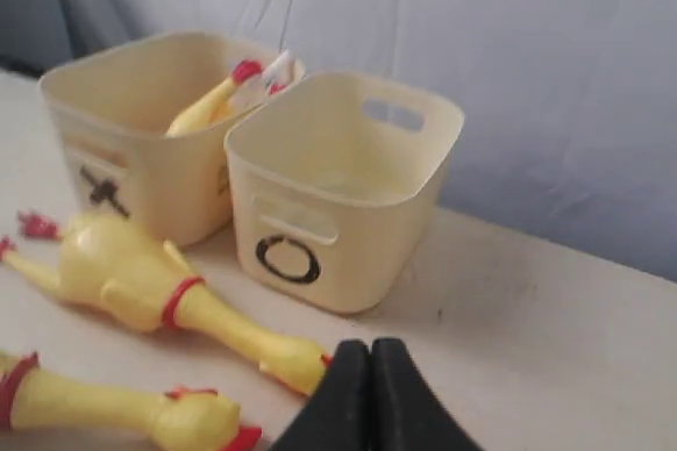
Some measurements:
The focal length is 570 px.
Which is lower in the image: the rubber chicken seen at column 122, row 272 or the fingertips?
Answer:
the fingertips
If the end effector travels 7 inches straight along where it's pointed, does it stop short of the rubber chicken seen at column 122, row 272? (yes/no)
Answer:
yes
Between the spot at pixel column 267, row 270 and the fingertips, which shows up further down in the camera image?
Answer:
the fingertips
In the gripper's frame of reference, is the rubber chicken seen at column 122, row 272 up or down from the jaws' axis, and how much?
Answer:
down 4.8 inches
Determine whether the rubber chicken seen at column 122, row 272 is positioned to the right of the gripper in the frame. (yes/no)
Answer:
no
